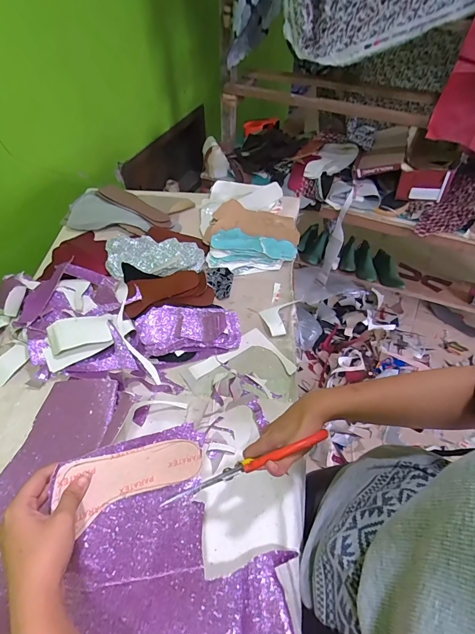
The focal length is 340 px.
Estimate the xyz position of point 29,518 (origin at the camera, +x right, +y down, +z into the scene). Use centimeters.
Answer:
(-18.7, 18.1, 29.5)

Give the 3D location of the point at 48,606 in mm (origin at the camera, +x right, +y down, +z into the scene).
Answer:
(-146, 223, 252)

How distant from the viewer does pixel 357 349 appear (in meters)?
1.56

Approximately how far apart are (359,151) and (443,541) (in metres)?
1.35

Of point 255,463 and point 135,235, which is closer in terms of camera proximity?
point 255,463

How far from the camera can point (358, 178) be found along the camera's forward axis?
1192mm

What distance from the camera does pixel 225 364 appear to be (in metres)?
0.66

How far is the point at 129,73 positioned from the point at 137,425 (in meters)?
1.55

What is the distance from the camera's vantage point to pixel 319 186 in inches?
46.29

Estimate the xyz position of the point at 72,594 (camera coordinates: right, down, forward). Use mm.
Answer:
(-163, 274, 325)

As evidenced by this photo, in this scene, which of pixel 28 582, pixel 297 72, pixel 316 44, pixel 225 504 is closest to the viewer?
pixel 28 582

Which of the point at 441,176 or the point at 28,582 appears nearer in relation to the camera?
the point at 28,582

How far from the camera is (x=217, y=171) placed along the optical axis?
1286 mm

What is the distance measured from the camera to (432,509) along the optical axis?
0.867ft

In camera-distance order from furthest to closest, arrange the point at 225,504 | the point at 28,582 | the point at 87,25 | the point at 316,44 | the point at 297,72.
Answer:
the point at 87,25
the point at 297,72
the point at 316,44
the point at 225,504
the point at 28,582

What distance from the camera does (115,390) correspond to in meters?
0.57

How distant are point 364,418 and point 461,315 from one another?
5.195 feet

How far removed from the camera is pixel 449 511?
0.25 m

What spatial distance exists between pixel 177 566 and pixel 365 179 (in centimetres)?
121.3

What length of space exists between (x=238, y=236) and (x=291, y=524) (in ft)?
1.99

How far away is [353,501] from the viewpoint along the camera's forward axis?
16.31 inches

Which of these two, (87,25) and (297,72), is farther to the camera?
(87,25)

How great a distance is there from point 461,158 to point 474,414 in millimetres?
1281
